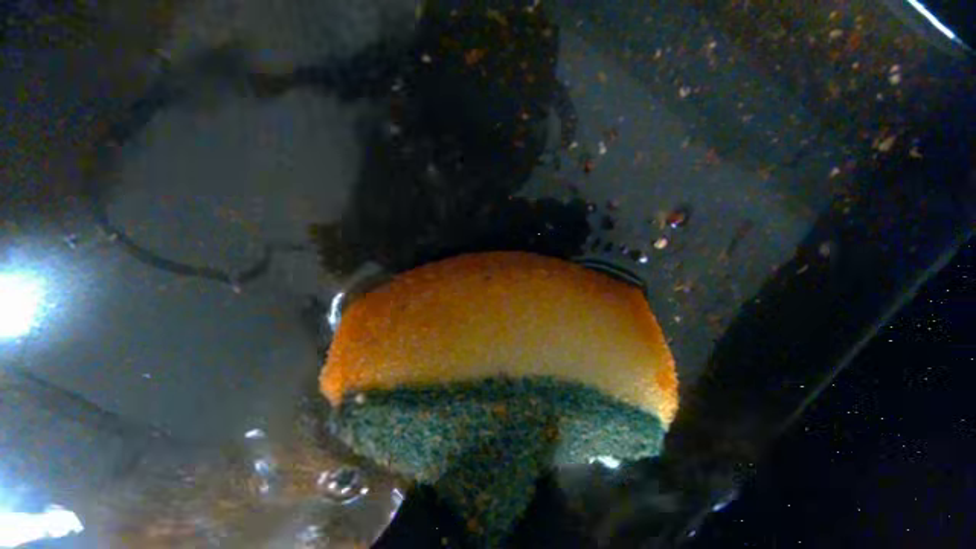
1. Can the hand, opened 6 centimeters, get around the sponge? (Y/N)
Y.
2. How big is the sponge along its longest side (centimeters)? Tell me briefly.
Around 5.6 centimeters, longest side.
3. What is the distance between the camera and the sponge (centimeters)? Tell me briefly.
7.5 centimeters.
